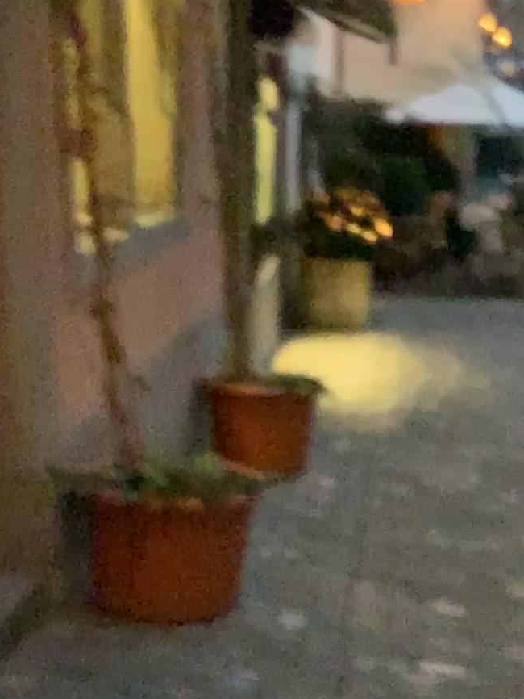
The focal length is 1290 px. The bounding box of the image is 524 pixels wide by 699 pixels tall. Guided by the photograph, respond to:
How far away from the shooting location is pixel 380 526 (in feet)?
14.8

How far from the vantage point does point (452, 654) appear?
333 centimetres

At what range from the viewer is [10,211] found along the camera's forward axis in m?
3.35

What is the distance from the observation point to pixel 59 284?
3558 millimetres

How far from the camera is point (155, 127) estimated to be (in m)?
4.92

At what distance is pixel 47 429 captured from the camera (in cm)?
354

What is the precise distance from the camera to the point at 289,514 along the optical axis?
462cm
